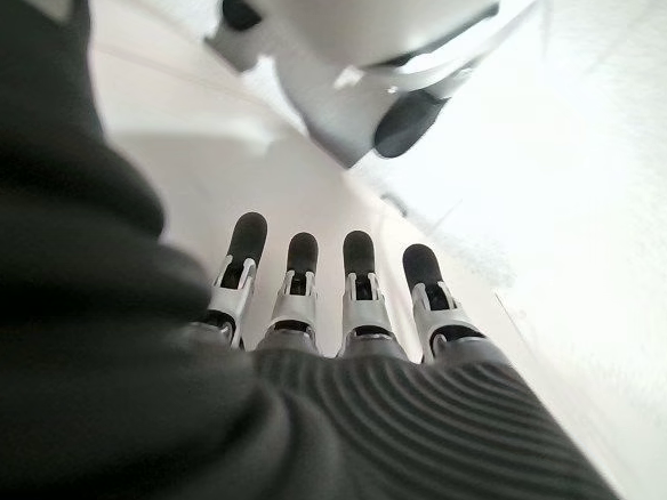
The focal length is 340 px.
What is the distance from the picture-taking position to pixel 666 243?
0.486 meters

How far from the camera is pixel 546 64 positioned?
470mm

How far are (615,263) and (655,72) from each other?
25.1cm

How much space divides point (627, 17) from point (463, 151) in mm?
239

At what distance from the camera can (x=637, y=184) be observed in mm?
480

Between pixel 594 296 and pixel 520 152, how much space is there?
23.9 cm

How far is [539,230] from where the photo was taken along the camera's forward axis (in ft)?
1.715

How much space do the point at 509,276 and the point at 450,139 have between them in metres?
0.231

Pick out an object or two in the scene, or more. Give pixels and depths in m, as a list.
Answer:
- pale floor (609,183): 0.488 m

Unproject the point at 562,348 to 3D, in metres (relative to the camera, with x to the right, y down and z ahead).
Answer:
(0.349, 0.152, 0.542)

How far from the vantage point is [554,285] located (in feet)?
1.753

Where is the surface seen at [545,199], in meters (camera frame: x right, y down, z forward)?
(0.304, -0.073, 0.512)

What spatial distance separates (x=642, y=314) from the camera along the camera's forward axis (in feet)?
1.679

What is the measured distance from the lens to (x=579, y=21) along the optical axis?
0.449 m

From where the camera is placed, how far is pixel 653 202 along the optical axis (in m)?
0.479
